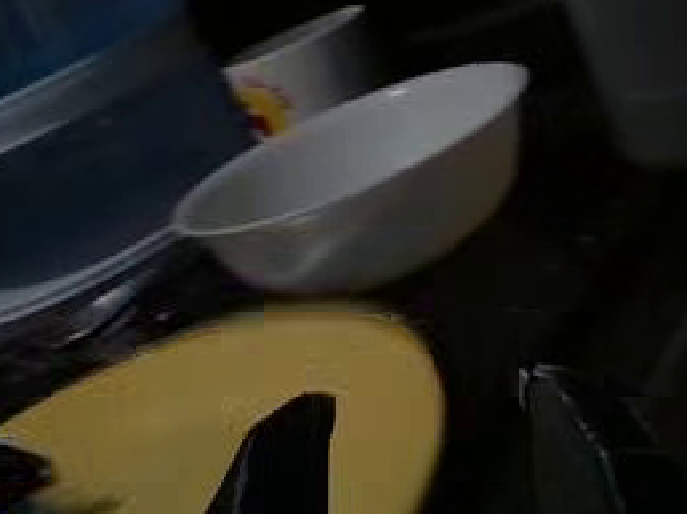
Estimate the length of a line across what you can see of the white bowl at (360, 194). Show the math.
Actual size ≈ 12.6 cm
Endpoints: (220, 258), (518, 123)
Apparent size = √((518 − 220)² + (258 − 123)²) = 327 px
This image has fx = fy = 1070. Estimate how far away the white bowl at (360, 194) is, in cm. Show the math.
Depth = focal length × actual size ÷ apparent size = 1070 × 12.6 ÷ 327 = 41.2 cm
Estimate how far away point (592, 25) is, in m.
0.408
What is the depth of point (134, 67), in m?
0.567
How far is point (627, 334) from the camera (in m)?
0.349
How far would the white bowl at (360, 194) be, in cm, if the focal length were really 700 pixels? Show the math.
Depth = focal length × actual size ÷ apparent size = 700 × 12.6 ÷ 327 = 27.0 cm
